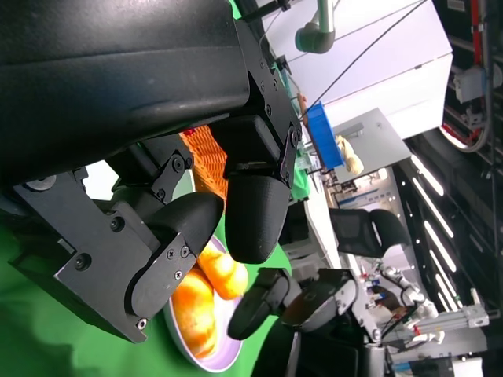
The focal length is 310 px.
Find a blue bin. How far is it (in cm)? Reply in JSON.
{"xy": [322, 142], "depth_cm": 117.8}
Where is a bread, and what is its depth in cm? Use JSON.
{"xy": [196, 302], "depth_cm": 37.3}
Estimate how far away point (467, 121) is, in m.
4.348
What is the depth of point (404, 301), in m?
2.399
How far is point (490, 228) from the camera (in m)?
4.597
